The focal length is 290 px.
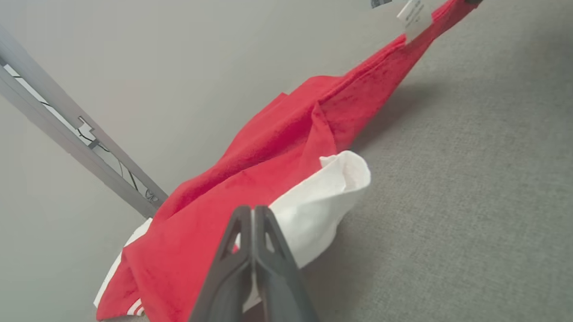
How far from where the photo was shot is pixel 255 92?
743mm

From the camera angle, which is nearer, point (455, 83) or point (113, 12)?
point (455, 83)

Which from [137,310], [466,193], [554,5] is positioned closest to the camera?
[466,193]

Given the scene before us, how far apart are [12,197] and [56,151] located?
10.1 centimetres

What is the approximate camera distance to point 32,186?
0.44m

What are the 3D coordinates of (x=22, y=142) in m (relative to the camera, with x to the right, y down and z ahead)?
(-0.425, -0.033, 0.432)

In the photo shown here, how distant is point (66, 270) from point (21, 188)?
16.8 cm

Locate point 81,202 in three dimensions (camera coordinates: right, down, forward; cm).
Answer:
(-37.5, 7.4, 49.7)

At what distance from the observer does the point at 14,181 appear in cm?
42.6

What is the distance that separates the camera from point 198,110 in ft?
2.12

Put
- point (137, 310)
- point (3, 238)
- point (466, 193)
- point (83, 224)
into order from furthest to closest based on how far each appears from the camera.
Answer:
point (83, 224), point (3, 238), point (137, 310), point (466, 193)

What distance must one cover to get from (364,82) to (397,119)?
0.06m

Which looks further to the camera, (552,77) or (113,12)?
(113,12)

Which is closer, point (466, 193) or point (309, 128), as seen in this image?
point (466, 193)

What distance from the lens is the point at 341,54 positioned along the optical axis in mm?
500

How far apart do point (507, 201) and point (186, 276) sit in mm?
232

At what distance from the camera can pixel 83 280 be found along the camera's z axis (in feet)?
1.66

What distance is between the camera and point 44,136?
0.45 meters

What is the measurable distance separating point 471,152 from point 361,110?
0.09 meters

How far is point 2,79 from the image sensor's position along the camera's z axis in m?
0.41

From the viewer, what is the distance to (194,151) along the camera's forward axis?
0.65m

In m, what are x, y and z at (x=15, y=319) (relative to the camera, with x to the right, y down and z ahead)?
(-0.474, 0.276, 0.431)

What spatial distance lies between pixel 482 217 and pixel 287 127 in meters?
0.17
